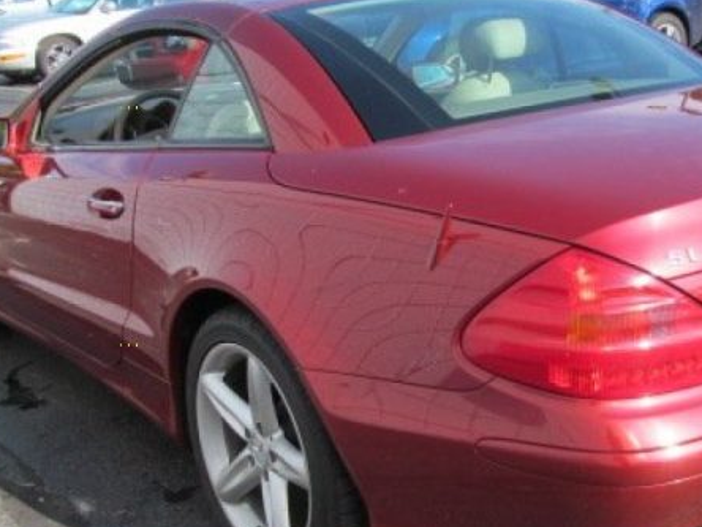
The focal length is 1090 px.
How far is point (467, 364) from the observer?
2.07m

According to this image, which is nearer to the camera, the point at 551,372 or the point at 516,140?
the point at 551,372

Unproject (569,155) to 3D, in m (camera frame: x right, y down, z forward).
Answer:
(0.46, -0.23, 2.28)

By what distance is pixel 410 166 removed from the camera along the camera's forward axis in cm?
235

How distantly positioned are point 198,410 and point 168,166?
67cm

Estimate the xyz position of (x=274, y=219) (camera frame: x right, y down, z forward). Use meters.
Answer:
(-0.18, -0.10, 2.57)

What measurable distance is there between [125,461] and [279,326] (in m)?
1.38

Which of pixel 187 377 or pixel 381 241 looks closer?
pixel 381 241

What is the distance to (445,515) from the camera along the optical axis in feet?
7.17

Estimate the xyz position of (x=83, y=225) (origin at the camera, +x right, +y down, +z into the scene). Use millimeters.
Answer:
(-826, -118, 3460)

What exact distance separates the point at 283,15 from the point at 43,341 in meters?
1.63

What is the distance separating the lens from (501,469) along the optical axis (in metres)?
2.03

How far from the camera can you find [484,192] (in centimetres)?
216

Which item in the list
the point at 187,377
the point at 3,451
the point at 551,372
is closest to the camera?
the point at 551,372

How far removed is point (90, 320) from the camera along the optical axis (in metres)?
3.49

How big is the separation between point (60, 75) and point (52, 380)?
1225 mm

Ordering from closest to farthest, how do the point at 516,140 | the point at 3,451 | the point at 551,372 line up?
1. the point at 551,372
2. the point at 516,140
3. the point at 3,451

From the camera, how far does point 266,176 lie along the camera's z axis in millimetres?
2663

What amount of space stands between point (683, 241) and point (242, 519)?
1453 mm

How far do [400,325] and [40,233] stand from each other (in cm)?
196

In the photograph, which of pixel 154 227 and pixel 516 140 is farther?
pixel 154 227

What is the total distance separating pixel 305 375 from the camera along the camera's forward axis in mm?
2390

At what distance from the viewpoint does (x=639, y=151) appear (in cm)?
227
